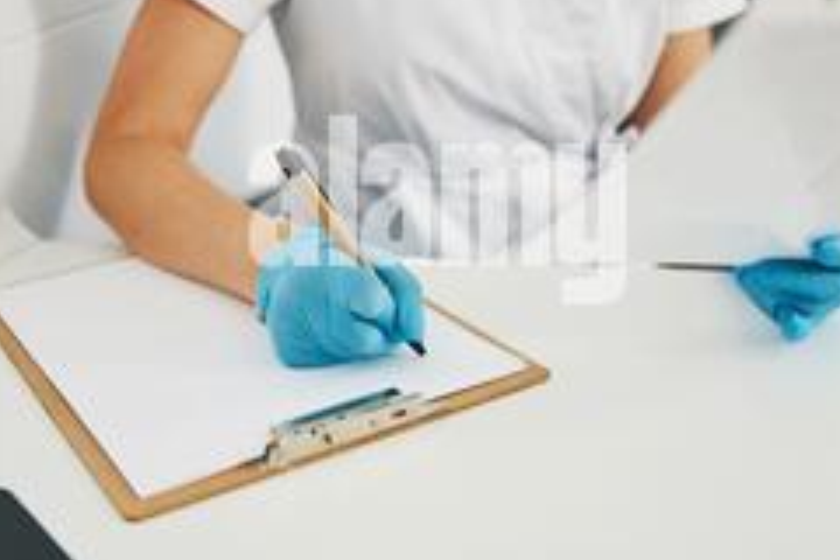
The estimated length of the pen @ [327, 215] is 0.15 m.
